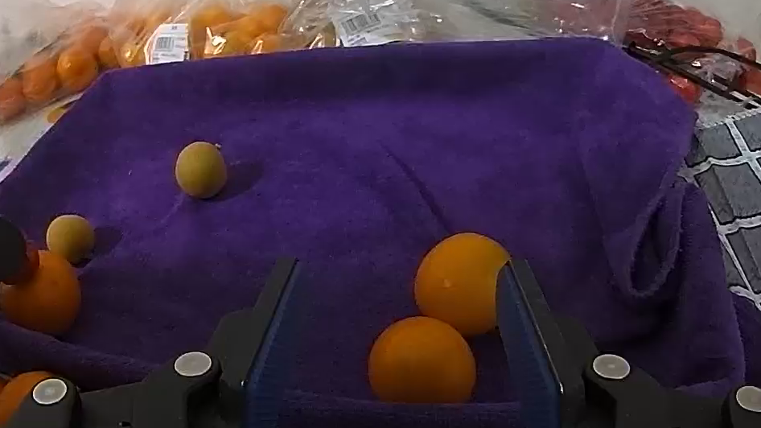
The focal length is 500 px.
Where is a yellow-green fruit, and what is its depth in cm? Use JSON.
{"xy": [200, 169], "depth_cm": 22.3}
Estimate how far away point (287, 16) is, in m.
0.345
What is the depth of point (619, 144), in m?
0.202
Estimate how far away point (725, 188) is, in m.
0.198
